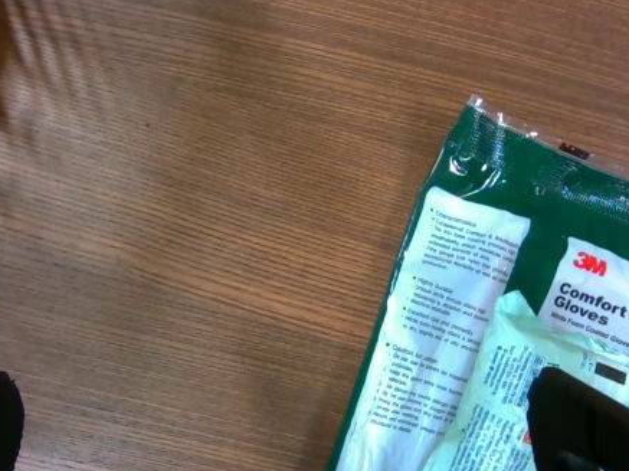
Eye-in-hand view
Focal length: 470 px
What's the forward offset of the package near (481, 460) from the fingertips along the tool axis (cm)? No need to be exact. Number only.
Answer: 7
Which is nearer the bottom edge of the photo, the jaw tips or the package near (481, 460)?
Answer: the package near (481, 460)
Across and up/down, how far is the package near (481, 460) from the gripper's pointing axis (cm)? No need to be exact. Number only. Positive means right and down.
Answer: [9, 11]
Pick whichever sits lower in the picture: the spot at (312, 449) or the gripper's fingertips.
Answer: the spot at (312, 449)
